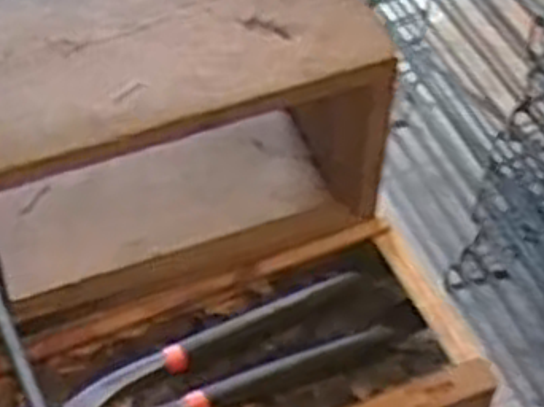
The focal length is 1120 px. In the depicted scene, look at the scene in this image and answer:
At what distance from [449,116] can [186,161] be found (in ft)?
3.855

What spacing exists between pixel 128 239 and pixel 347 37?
18.9 cm

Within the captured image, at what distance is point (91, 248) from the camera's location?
2.272 feet

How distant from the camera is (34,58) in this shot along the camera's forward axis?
2.006 feet

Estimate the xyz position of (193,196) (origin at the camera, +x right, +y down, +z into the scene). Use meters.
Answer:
(-0.051, -0.005, 0.718)

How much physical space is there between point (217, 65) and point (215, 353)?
17.4cm

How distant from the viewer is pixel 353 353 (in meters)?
0.665

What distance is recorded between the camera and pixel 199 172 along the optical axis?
728 mm

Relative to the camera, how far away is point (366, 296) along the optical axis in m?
0.694

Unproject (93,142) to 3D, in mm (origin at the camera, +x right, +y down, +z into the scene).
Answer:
(-92, -32, 574)

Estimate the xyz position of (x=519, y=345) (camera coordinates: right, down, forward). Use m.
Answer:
(0.370, 0.213, 1.687)

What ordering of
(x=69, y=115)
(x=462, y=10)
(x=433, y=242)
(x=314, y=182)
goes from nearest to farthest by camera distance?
(x=69, y=115)
(x=314, y=182)
(x=462, y=10)
(x=433, y=242)

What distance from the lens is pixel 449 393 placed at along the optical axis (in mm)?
655

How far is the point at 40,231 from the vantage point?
70.1 cm

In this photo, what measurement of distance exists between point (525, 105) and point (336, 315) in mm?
905

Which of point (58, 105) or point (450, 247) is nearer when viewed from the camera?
point (58, 105)

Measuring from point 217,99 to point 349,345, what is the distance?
17.2 centimetres

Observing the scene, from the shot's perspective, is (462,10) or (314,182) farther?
(462,10)

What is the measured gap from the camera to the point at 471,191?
1802 millimetres

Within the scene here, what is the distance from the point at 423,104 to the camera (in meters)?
1.901

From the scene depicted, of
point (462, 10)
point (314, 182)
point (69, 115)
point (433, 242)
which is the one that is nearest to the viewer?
point (69, 115)

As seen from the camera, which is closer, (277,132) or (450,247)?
(277,132)

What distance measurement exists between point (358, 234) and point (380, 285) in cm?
3.5
